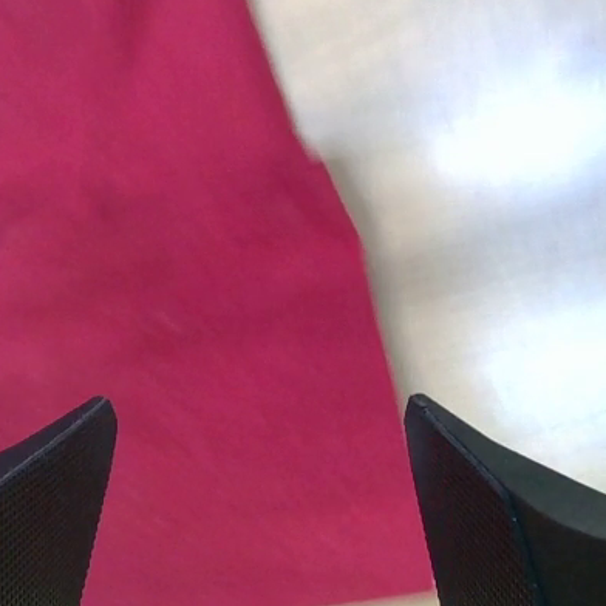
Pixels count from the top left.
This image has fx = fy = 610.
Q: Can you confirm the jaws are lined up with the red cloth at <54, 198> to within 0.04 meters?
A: no
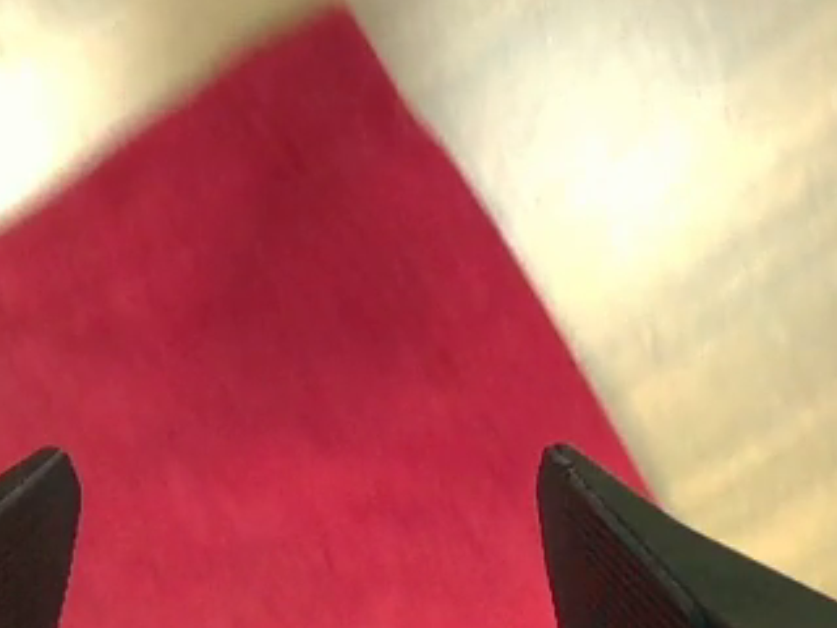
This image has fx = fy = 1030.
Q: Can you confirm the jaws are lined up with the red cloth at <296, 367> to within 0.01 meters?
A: no
